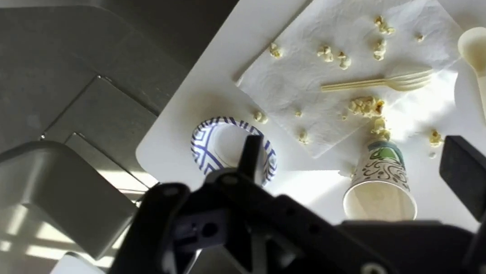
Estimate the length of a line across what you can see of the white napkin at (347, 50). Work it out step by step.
Physical size ≈ 22.0 cm
Endpoints: (305, 9), (420, 121)
Size in pixels = sqrt((420 - 305)^2 + (121 - 9)^2) = 161 px
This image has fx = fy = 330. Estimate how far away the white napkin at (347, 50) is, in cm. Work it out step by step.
Depth = focal length * physical size / size in pixels = 330 * 22.0 / 161 = 45.1 cm
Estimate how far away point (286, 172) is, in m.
0.57
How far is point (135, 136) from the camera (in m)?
1.73
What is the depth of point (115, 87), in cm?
159.8
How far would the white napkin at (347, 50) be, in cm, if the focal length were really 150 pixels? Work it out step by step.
Depth = focal length * physical size / size in pixels = 150 * 22.0 / 161 = 20.5 cm
